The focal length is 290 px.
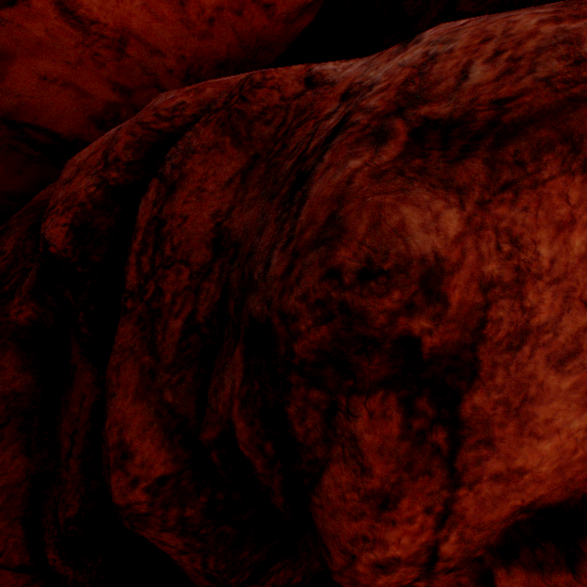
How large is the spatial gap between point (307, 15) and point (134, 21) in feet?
9.55

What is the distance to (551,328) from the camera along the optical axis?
4.39 ft

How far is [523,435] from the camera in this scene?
1372 mm

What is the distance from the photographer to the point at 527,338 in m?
1.31

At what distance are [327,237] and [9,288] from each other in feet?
13.8

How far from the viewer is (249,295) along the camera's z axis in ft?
5.72

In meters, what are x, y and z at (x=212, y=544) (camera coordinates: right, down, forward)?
(-0.58, 1.81, 2.11)

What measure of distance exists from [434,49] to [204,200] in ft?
6.41

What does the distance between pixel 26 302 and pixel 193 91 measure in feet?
9.75

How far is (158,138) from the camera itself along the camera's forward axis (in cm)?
295

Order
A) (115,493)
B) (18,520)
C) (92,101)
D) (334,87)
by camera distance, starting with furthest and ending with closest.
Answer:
(92,101) > (18,520) > (334,87) > (115,493)

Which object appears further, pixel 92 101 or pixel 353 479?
pixel 92 101

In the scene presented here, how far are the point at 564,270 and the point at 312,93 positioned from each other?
236cm

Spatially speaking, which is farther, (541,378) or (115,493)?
(115,493)

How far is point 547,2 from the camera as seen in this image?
19.4 feet

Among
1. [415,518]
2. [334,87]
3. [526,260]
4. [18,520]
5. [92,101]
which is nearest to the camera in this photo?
[526,260]

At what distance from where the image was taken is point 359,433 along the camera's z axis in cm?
143

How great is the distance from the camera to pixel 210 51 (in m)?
5.05

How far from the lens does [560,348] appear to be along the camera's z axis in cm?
136

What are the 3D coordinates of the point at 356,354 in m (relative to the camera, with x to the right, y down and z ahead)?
(0.28, 0.27, 1.32)

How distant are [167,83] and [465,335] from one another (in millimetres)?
6200

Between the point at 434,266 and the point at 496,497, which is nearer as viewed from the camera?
the point at 434,266

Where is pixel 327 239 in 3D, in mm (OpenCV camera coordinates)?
(161, -251, 1375)
